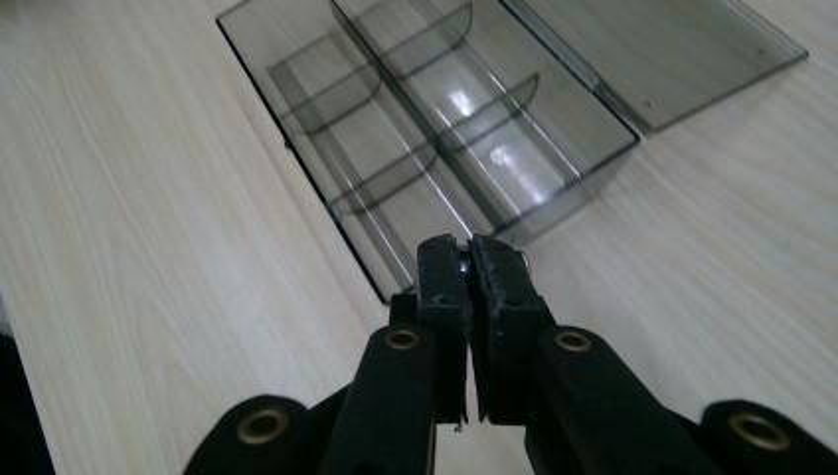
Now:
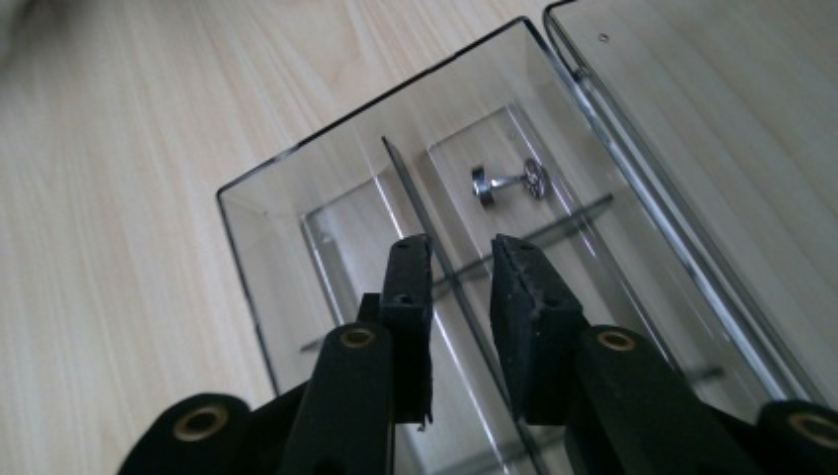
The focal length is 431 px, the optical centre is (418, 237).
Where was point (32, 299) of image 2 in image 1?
[33, 164]
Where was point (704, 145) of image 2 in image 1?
out of view
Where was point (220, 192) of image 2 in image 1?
[219, 19]
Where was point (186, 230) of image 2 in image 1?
[175, 93]
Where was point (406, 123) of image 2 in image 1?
out of view
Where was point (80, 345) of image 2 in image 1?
[84, 186]
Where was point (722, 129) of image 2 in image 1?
out of view
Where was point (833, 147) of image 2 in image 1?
out of view
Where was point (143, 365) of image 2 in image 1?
[145, 187]
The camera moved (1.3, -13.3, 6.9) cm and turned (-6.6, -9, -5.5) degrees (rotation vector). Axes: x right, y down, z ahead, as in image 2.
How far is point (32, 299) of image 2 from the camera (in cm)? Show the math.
Match in image 1: (33, 164)
Lens distortion: small
With the camera's turn undone = (33, 164) rotated by (6.6, 9, 5.5) degrees = (142, 92)
Parallax in y = 92 − 299 = -207 px
Pixels from centre = 92 − 237 = -145 px
Depth = (focal length × move down − pixels from centre × move ahead) / parallax = (431 × (-13.3) − (-145) × 6.9) / (-207) = (-5732.3 − (-1000.5)) / (-207) = -4731.8 / (-207) = 22.9 cm
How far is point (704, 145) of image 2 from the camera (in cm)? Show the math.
Match in image 1: out of view, so can't triangulate
Depth by eye ≈ 15.7 cm
